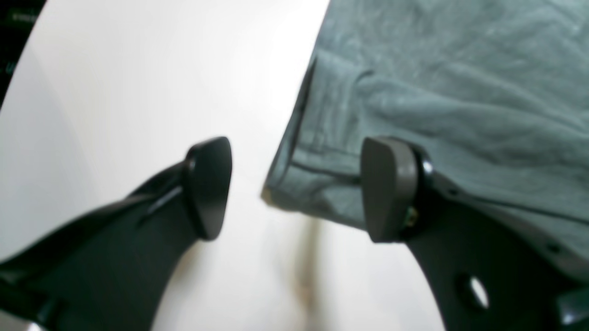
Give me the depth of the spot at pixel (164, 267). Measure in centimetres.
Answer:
7.3 cm.
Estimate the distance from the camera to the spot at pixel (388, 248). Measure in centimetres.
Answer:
16.3 cm.
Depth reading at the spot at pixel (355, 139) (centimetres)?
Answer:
16.8 cm.
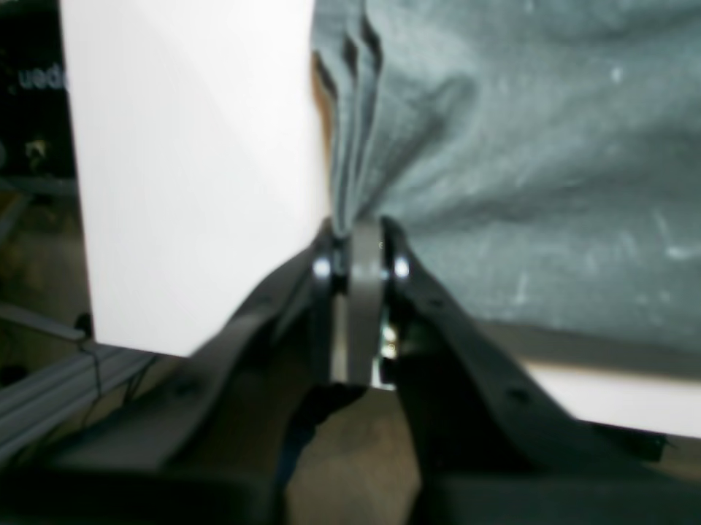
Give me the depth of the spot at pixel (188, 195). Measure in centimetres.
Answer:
19.1 cm.
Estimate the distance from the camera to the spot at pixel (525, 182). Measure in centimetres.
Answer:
14.2 cm.
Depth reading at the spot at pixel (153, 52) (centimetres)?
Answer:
18.2 cm.
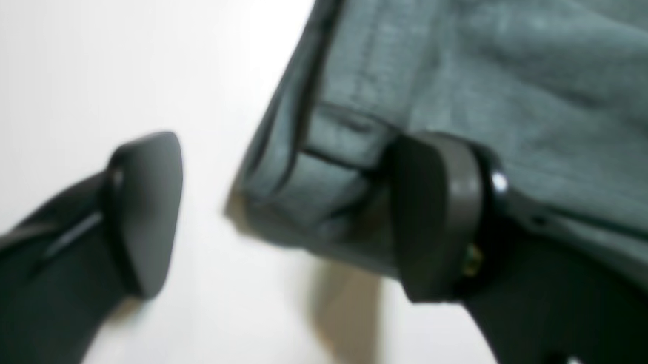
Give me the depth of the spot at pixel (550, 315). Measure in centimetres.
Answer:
6.9 cm.
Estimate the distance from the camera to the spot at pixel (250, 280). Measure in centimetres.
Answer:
11.6 cm.
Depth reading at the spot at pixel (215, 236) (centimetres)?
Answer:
11.4 cm.
